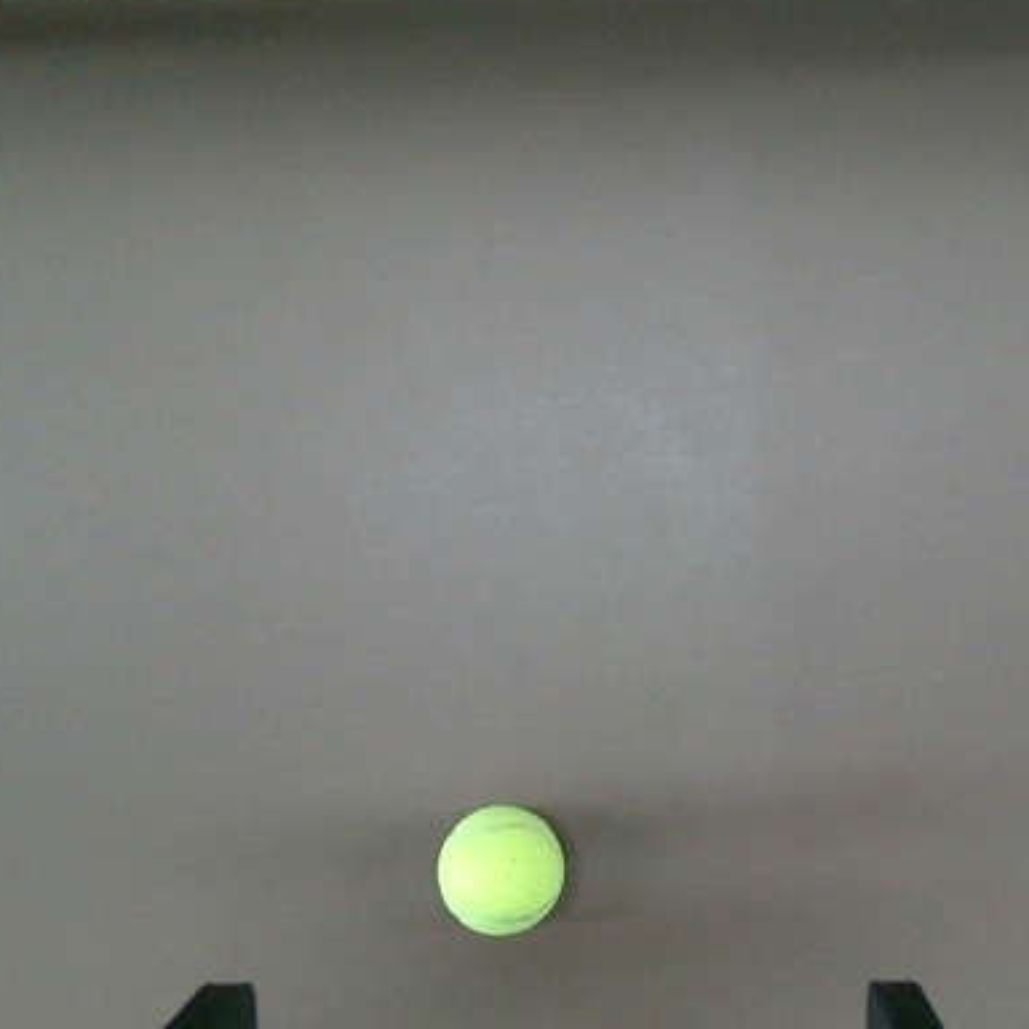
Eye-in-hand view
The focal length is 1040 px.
At what distance from the camera does the ball located at (503,869) appear?
About 515 millimeters.
The ball located at (503,869) width?
About 65 millimeters.
